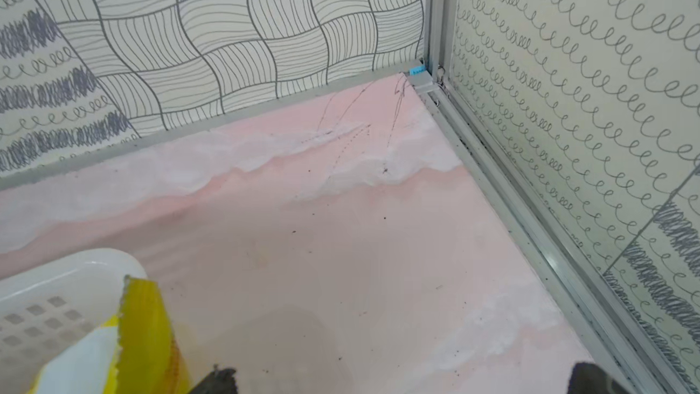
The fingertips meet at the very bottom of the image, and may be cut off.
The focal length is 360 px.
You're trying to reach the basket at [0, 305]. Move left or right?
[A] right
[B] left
B
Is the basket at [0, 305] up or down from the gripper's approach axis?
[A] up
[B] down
B
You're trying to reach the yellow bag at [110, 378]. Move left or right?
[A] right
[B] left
B
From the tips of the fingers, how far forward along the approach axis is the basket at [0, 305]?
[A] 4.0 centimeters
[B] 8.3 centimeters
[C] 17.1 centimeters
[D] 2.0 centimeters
B
